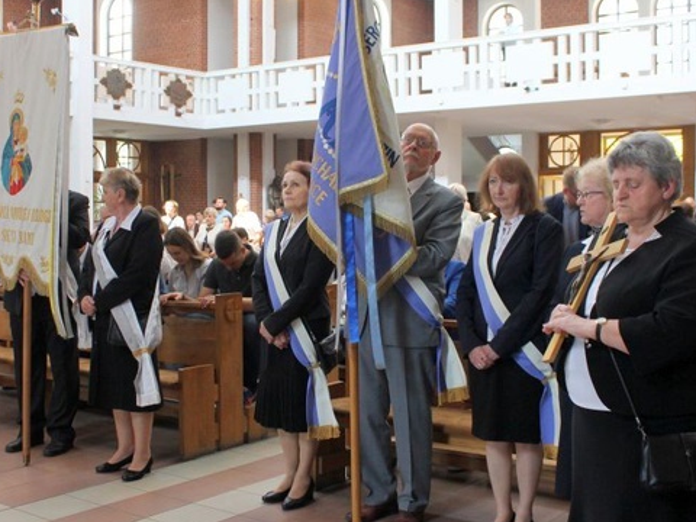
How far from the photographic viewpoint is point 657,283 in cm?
260

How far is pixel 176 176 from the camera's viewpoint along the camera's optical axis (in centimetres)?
2140

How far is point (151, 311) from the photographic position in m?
5.38

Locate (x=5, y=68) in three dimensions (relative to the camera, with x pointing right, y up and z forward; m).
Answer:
(-2.13, 1.19, 5.84)

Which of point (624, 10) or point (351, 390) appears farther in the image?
point (624, 10)

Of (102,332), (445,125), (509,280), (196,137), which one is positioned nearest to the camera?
(509,280)

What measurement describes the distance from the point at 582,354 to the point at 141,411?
3.19 metres

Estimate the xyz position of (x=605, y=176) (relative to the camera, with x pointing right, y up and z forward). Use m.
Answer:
(0.97, 0.32, 3.54)

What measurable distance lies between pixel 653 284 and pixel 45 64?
13.5 ft

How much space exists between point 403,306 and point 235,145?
57.4ft

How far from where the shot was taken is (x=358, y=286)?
4.28 metres

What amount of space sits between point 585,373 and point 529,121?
15.7m

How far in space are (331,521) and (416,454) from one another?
56 cm

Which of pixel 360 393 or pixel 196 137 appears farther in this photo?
pixel 196 137

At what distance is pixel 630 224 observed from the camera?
2.69 meters

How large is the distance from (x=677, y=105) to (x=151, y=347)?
40.2ft

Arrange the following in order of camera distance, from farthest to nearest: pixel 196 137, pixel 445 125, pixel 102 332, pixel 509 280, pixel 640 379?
pixel 196 137 > pixel 445 125 > pixel 102 332 > pixel 509 280 > pixel 640 379

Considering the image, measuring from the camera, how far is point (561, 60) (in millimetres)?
14732

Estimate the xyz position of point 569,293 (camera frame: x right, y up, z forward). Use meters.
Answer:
(0.70, -0.10, 3.00)

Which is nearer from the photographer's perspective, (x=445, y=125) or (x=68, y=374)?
(x=68, y=374)

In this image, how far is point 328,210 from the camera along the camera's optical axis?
4.26m

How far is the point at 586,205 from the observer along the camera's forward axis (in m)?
3.58

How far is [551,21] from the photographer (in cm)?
2290
